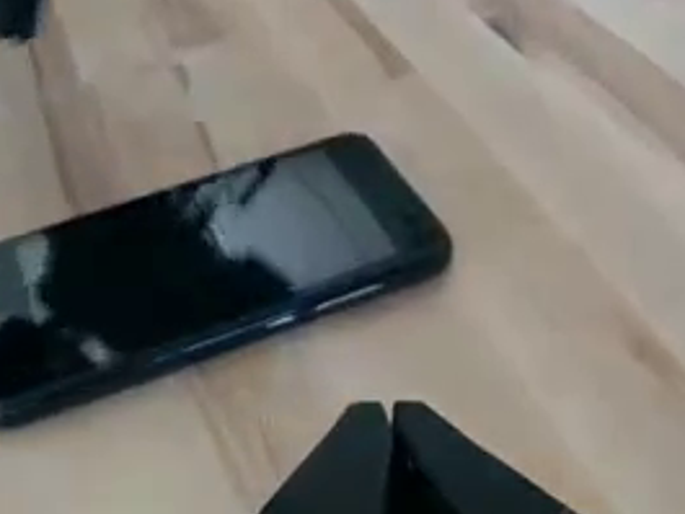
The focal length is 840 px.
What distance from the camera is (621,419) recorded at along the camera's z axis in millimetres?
244

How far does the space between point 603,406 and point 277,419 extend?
0.095 m

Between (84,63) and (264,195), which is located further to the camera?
(84,63)

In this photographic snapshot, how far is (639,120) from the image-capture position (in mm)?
343

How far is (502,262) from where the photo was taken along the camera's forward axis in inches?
11.34

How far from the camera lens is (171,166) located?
0.330 meters

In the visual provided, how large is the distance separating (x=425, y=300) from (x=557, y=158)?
0.090 m

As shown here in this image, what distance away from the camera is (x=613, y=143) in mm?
332

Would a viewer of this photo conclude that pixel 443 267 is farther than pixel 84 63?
No

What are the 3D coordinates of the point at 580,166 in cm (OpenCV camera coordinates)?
(8.9, -3.4, 32.3)

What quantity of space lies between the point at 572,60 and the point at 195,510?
257 mm

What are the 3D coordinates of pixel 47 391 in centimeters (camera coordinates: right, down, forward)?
(-8.8, 4.0, 24.5)

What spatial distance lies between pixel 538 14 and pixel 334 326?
0.703 ft

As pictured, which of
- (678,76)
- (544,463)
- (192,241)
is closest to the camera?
(544,463)

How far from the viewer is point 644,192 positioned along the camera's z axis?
12.30 inches

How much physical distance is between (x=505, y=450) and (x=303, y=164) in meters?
0.136

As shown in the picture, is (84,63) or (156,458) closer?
(156,458)

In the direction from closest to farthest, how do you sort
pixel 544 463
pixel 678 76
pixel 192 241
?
pixel 544 463, pixel 192 241, pixel 678 76

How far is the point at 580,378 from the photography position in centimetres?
25.4

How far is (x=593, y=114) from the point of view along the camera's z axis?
346 mm

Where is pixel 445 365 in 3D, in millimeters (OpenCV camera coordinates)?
(31, 33, 258)

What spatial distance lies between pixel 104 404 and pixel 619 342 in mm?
159

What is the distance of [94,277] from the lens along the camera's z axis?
0.279 m
